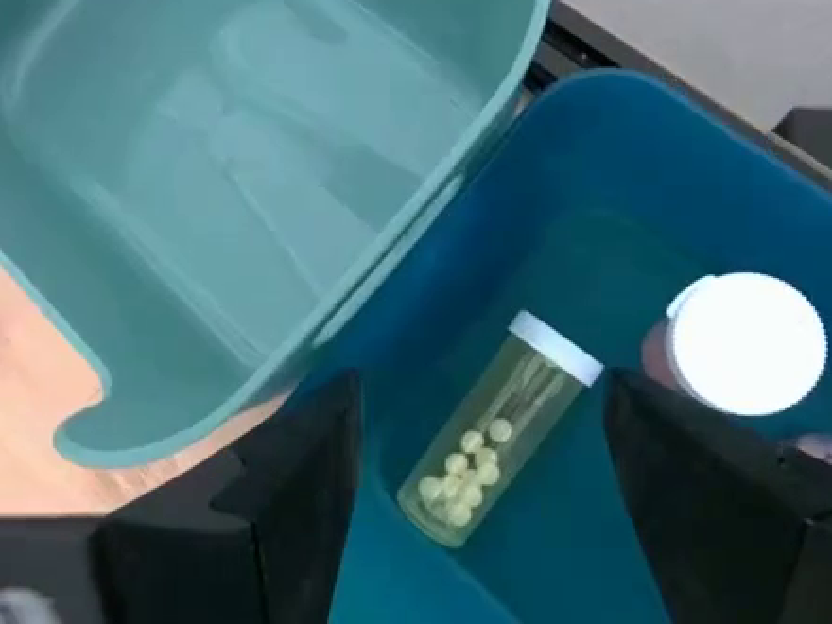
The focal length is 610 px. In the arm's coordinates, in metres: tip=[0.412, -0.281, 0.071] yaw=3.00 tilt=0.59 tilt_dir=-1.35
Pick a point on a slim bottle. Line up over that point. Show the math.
Slim bottle: pixel (539, 371)
Spot straight below the gripper: (508, 395)
Offset right in the picture ≈ 0.008 m
Offset up in the picture ≈ 0.006 m
Picture right, in the arm's axes = (cos(yaw), sin(yaw)) = (cos(3.00), sin(3.00)) = (-0.990, 0.141)
Picture up, in the arm's axes = (-sin(yaw), cos(yaw)) = (-0.141, -0.990)
Move = offset right × picture right + offset up × picture up = 0.008 × (-0.990, 0.141) + 0.006 × (-0.141, -0.990) = (-0.009, -0.005) m
New position = tip + move = (0.412, -0.281) + (-0.009, -0.005) = (0.403, -0.286) m
Distance to move = √((-0.009)² + (-0.005)²) = 0.010 m
Lined up to begin with (within 0.02 m)? 0.010 < 0.02, so yes
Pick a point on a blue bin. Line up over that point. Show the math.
Blue bin: pixel (623, 199)
Spot straight below the gripper: (508, 395)
Offset right in the picture ≈ 0.032 m
Offset up in the picture ≈ 0.054 m
Picture right, in the arm's axes = (cos(yaw), sin(yaw)) = (cos(3.00), sin(3.00)) = (-0.990, 0.141)
Picture up, in the arm's axes = (-sin(yaw), cos(yaw)) = (-0.141, -0.990)
Move = offset right × picture right + offset up × picture up = 0.032 × (-0.990, 0.141) + 0.054 × (-0.141, -0.990) = (-0.039, -0.049) m
New position = tip + move = (0.412, -0.281) + (-0.039, -0.049) = (0.373, -0.330) m
Distance to move = √((-0.039)² + (-0.049)²) = 0.063 m
Lined up to begin with (within 0.02 m)? 0.063 ≥ 0.02, so no
